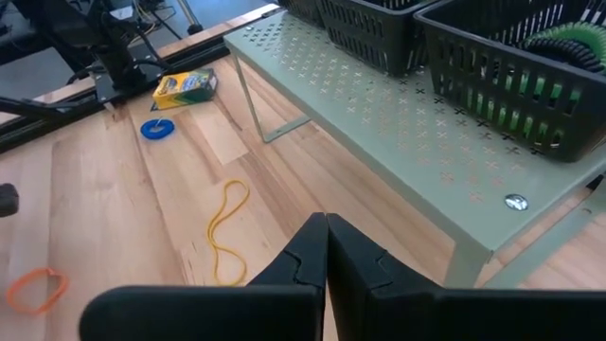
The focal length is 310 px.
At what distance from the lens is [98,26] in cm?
48.9

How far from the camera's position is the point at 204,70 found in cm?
56.7

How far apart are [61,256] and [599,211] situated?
0.578 m

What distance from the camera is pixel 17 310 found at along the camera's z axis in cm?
32.3

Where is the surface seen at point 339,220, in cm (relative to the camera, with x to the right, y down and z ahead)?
(1.2, 1.5, 9.8)

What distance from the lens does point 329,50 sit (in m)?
0.271

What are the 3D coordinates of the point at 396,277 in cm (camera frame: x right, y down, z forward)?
(2.0, 2.1, 6.2)

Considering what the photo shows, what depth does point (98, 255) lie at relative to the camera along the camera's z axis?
354mm

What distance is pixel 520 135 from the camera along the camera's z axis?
159 mm

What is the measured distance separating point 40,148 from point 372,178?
570 millimetres

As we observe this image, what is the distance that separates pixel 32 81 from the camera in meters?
0.924

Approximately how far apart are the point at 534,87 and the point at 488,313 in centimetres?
14.0

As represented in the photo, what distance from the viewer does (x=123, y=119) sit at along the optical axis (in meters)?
0.546

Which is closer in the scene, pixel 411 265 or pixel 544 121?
pixel 544 121

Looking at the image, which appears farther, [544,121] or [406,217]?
[406,217]

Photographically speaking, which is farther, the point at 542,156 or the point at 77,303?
the point at 77,303

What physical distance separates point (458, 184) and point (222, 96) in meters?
0.468

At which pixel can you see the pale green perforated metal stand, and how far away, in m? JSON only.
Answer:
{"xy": [398, 123], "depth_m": 0.194}
